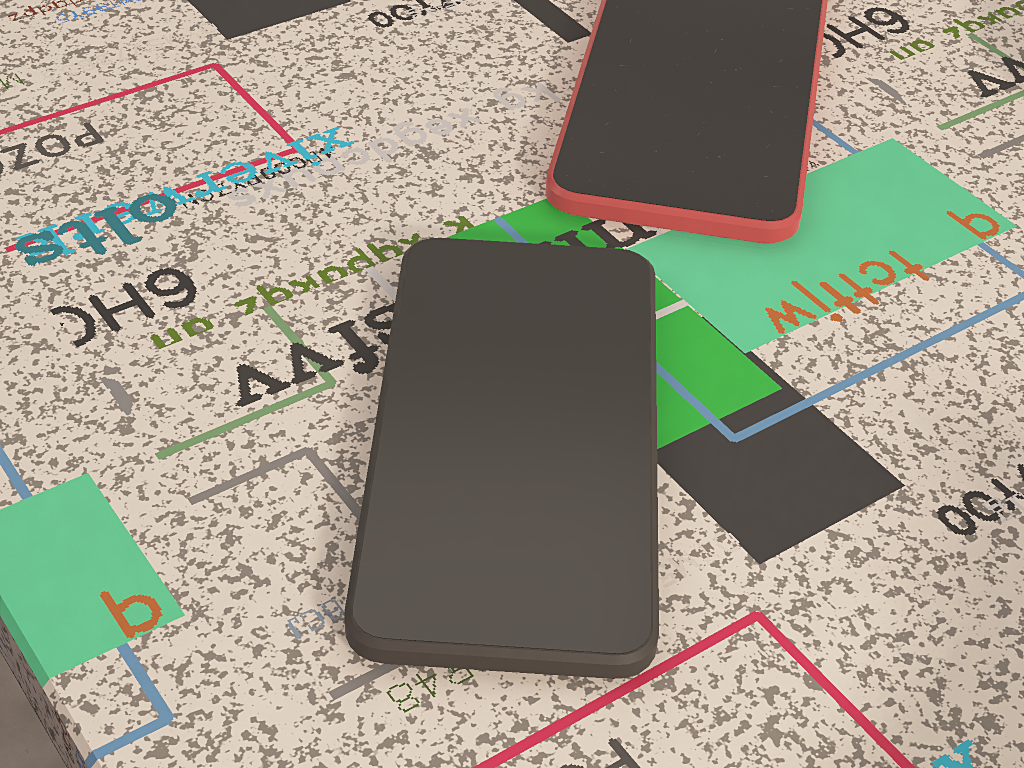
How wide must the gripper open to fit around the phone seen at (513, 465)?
71mm
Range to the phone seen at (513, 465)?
416mm
